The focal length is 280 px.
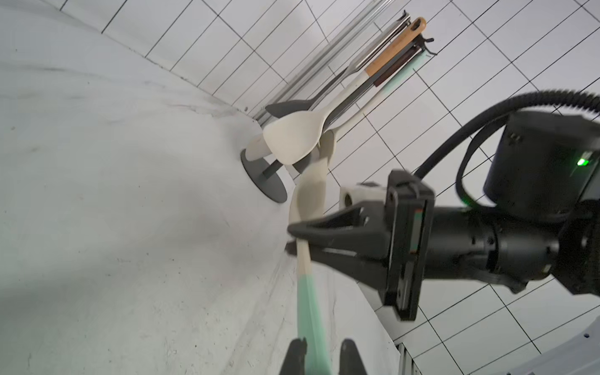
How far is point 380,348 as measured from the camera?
58.9 cm

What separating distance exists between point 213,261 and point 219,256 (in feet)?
0.049

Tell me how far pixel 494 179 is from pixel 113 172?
351 mm

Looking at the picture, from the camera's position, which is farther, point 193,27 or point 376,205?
point 193,27

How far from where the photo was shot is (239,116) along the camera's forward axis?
29.82 inches

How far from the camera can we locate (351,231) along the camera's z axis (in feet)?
0.682

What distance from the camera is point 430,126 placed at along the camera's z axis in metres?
0.719

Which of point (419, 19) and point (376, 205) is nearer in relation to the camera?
point (376, 205)

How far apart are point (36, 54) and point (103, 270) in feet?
0.808

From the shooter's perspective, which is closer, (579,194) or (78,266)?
(579,194)

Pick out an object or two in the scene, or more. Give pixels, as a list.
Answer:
- spatula (310, 317)

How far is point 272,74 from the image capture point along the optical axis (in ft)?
2.612

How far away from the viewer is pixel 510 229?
196 millimetres

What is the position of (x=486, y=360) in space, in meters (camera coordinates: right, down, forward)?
(0.442, 0.384, 0.644)

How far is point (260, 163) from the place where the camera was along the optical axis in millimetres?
658

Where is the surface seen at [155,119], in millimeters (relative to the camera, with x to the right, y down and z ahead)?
(-210, -94, 429)

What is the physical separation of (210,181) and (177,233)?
0.137 metres

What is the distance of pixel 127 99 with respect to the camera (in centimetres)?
40.2
